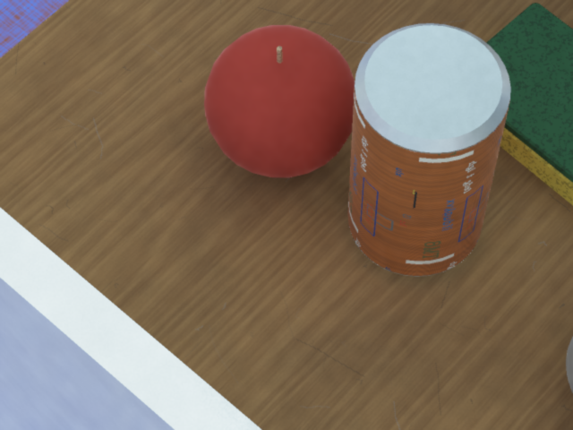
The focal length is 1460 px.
<question>What's the camera depth reading for the can located at x=424, y=146 (cm)? Leave out the unit.</question>
<answer>60.3</answer>
<question>Taking 100 cm as the threshold, is the spot at pixel x=366, y=78 beyond it from the camera?</question>
<answer>No.</answer>
<question>If I'm looking through this camera, how far away is the spot at pixel x=231, y=139 (cm)? Leave out the unit.</question>
<answer>69.4</answer>
